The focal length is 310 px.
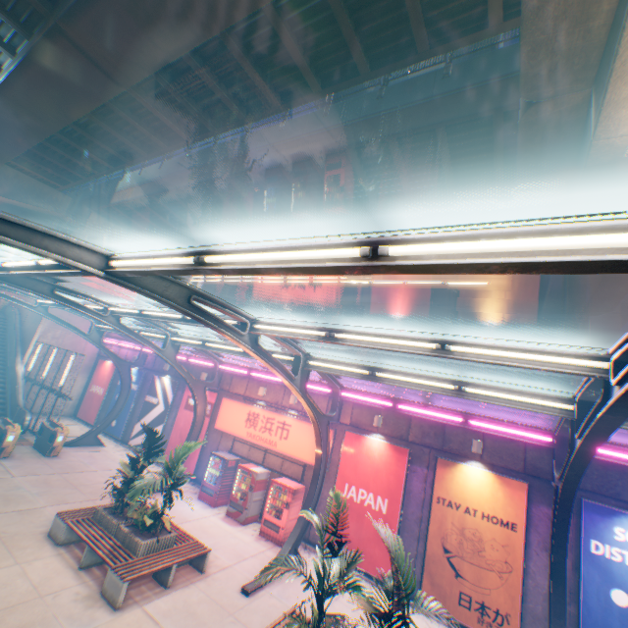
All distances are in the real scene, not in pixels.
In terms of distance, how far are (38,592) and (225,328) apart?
7.24m

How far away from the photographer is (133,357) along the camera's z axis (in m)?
21.6

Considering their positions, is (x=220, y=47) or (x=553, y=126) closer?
(x=553, y=126)

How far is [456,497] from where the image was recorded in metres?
10.3

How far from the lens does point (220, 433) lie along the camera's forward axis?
641 inches

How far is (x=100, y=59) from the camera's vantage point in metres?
9.66

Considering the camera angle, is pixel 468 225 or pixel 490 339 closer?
pixel 468 225

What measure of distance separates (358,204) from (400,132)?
4588 mm

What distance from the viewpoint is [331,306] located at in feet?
137

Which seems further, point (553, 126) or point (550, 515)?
point (550, 515)

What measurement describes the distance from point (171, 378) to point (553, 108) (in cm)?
2112

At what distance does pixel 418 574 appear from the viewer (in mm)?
10273

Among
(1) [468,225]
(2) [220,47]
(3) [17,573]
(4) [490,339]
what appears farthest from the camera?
(4) [490,339]

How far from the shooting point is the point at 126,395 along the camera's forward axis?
63.9ft

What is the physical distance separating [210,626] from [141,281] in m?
8.05

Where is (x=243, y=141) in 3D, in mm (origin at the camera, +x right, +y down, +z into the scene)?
(-3690, -9058, 16516)

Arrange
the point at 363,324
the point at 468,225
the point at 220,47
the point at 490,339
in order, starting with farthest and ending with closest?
the point at 363,324
the point at 490,339
the point at 468,225
the point at 220,47

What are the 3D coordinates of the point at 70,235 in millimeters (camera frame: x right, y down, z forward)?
(-18880, -6116, 24312)

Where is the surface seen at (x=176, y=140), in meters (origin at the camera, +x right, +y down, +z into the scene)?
(-6.63, -8.33, 15.09)

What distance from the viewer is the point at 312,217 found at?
17.1m

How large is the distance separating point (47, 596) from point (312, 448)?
8569 millimetres

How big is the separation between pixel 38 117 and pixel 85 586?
1673 cm

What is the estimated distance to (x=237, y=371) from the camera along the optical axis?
15773 mm
